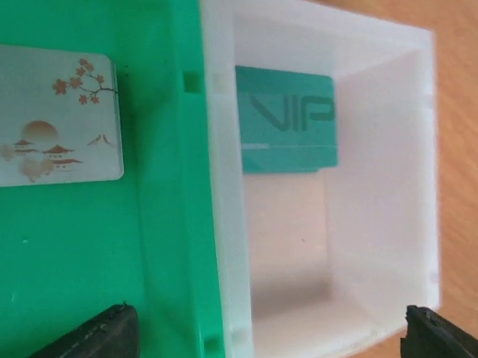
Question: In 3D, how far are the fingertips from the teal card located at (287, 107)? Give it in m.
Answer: roughly 0.132 m

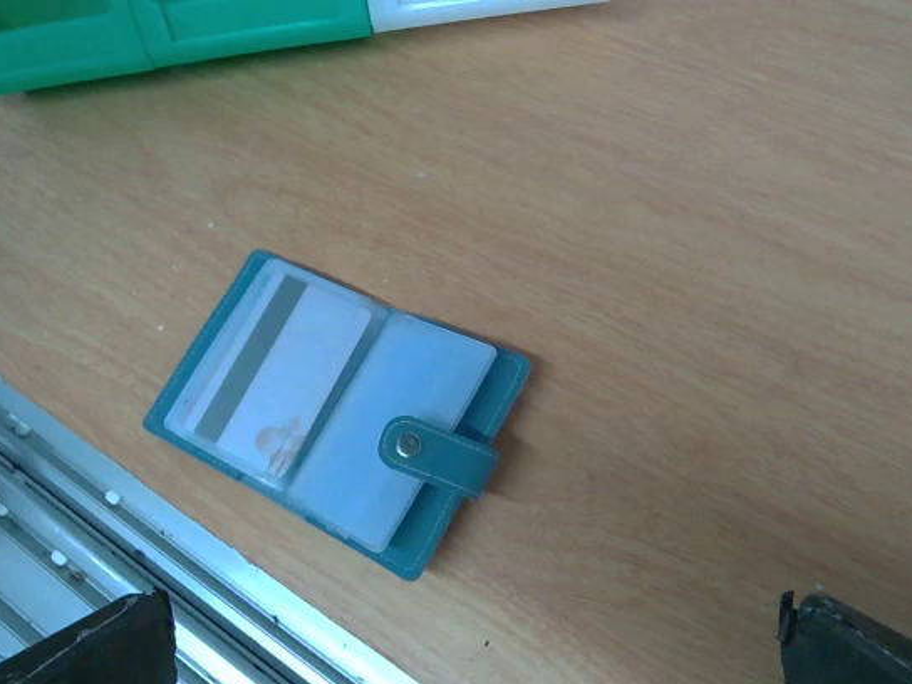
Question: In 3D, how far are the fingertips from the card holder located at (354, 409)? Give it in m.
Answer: roughly 0.199 m

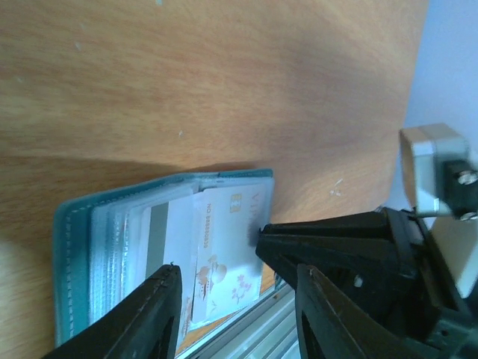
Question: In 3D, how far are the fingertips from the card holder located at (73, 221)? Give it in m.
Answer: roughly 0.063 m

